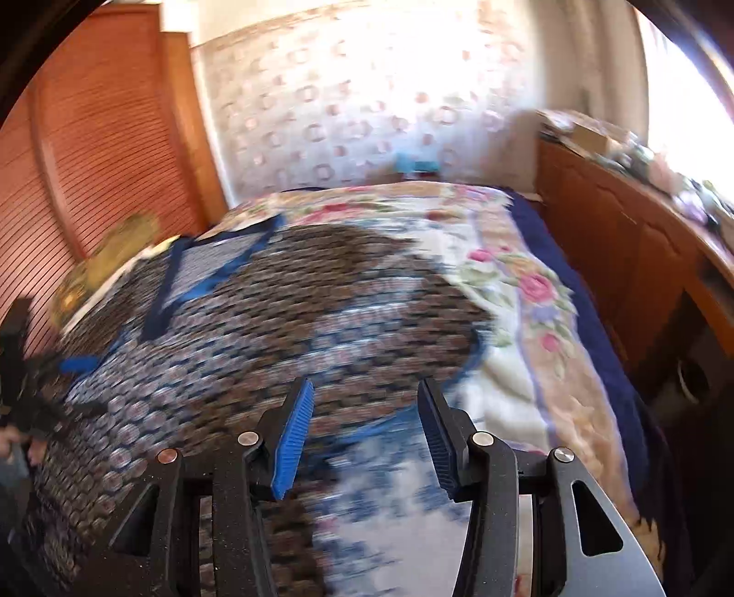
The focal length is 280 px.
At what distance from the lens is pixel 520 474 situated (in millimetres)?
63

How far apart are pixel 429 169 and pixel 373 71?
83.2 centimetres

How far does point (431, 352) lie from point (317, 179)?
2.150 meters

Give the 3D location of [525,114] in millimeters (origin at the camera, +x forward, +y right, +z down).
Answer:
(1381, 1121, -1392)

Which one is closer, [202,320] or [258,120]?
[202,320]

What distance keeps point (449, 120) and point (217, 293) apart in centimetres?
197.4

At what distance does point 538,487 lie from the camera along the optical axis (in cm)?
6.1

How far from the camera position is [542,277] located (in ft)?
2.166

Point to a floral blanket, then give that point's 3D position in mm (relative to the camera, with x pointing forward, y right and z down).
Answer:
(505,276), at (677, 366, -100)

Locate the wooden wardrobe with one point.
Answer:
(106, 175)

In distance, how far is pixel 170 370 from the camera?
21.6 cm

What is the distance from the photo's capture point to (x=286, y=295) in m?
0.277

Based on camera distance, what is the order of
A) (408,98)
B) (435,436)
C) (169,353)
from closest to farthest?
(435,436) < (169,353) < (408,98)

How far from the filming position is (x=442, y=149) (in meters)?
1.720

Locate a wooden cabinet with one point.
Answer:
(620, 239)

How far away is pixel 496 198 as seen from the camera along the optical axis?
3.790 ft

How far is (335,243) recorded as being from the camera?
1.110ft

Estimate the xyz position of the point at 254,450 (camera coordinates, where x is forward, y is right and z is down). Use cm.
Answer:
(7.0, -3.1, 3.9)

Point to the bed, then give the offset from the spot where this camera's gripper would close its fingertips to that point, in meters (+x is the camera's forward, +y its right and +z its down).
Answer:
(542, 294), offset (0.473, 0.433, -0.086)

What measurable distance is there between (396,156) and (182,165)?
4.682ft
